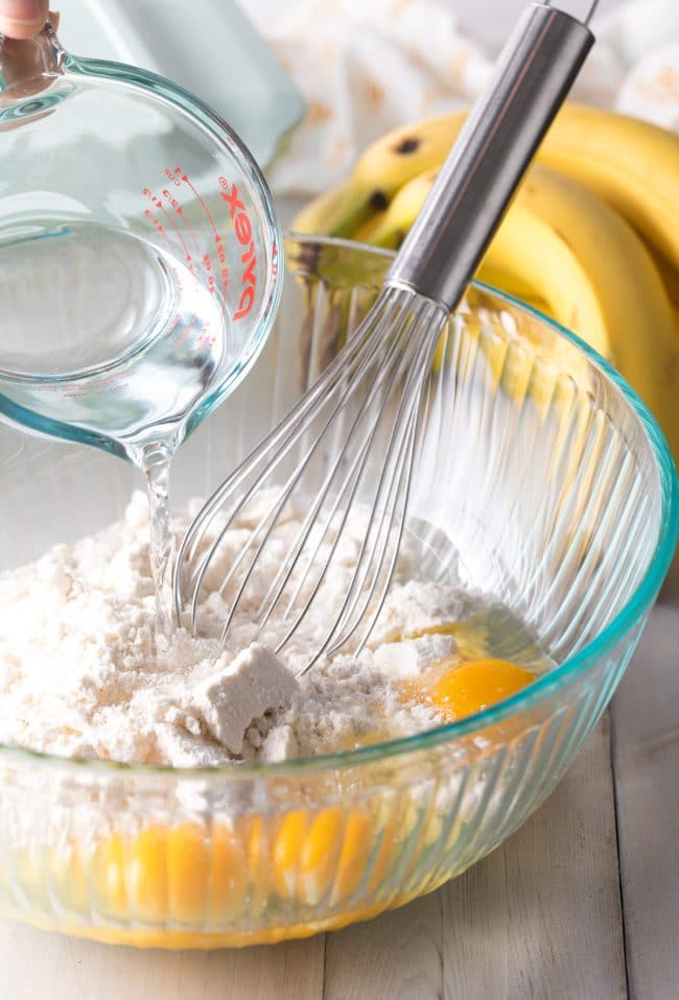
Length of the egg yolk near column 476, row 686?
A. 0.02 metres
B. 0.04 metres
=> B. 0.04 metres
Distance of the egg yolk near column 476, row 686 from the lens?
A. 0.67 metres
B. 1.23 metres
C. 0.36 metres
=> A. 0.67 metres
